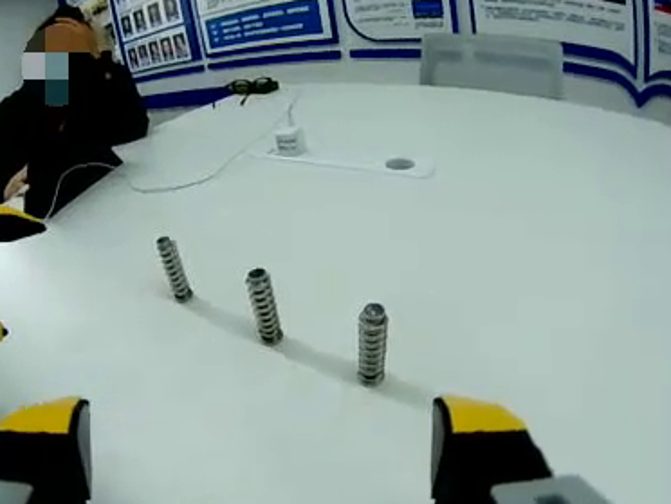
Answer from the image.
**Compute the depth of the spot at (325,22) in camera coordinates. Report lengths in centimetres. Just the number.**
209.5

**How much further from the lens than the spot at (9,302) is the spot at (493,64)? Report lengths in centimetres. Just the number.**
59.7

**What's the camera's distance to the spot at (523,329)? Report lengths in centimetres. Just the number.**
24.5

